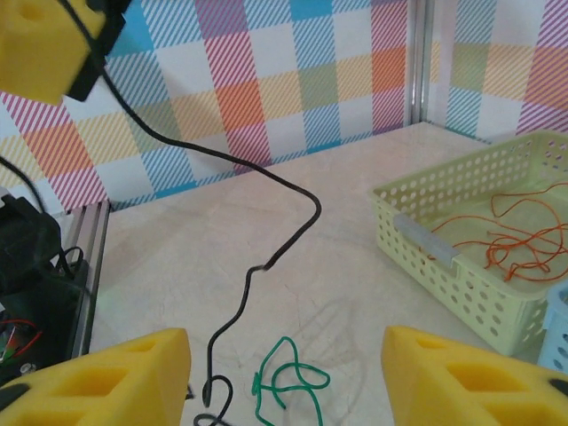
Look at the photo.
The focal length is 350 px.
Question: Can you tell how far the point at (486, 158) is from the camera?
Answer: Somewhere near 0.460 meters.

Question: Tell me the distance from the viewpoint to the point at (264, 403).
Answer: Around 0.298 meters.

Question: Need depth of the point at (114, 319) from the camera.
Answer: Around 0.411 meters.

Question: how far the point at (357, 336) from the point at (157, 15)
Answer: My estimate is 0.590 meters.

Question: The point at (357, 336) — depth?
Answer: Somewhere near 0.340 meters.

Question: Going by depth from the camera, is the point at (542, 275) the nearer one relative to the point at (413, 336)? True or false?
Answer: False.

